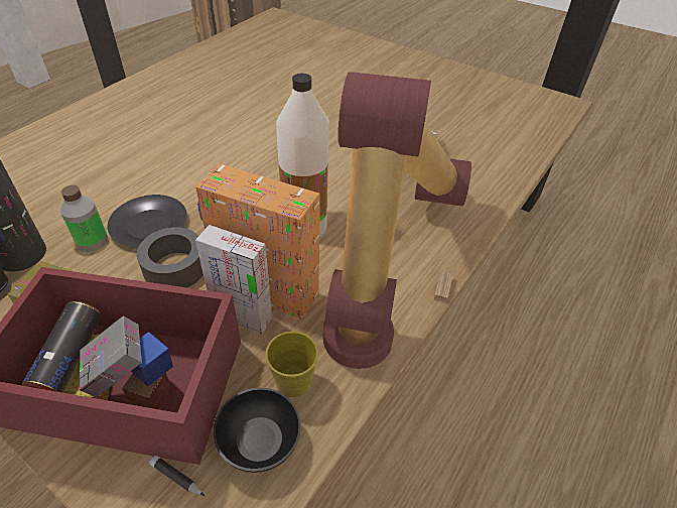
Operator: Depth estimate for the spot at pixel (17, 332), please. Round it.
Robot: 0.70 meters
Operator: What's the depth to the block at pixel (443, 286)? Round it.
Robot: 0.90 meters
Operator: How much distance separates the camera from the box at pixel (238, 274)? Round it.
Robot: 0.74 meters
